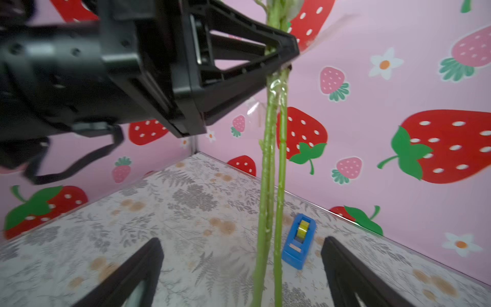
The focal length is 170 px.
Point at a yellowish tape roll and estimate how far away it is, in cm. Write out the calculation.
Location: (304, 224)
Endpoints: (299, 238), (305, 221)
Size in pixels = √((305 - 299)² + (238 - 221)²) = 18 px
Physical size ≈ 4.2 cm
Depth = focal length × physical size / size in pixels = 170 × 4.2 / 18 = 39.7 cm
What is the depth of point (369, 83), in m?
0.430
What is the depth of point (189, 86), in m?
0.094
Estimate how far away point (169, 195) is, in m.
0.570
